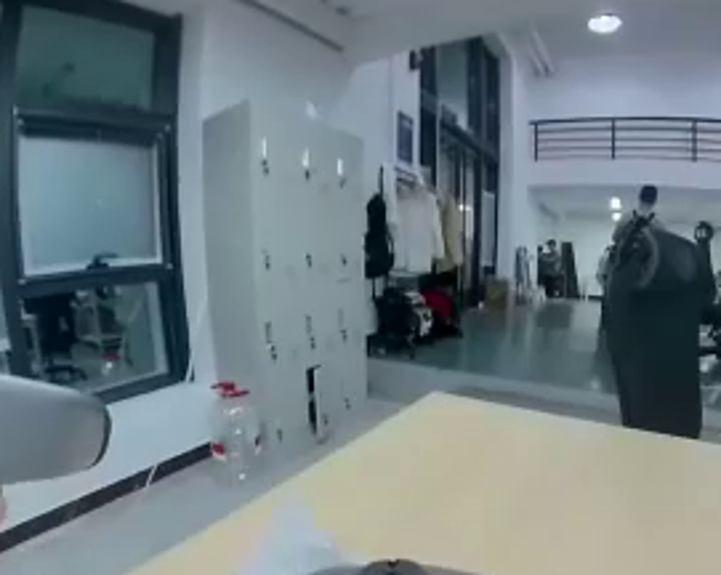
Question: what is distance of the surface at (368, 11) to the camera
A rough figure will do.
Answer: Around 271 cm.

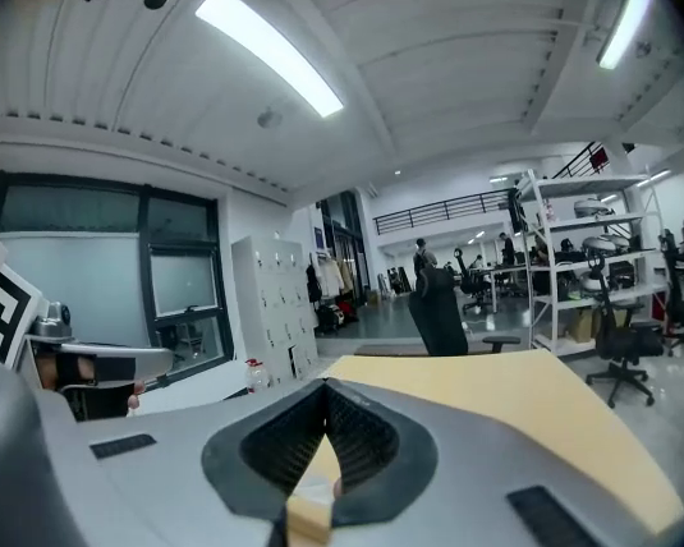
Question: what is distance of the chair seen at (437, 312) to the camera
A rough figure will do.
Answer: Around 105 cm.

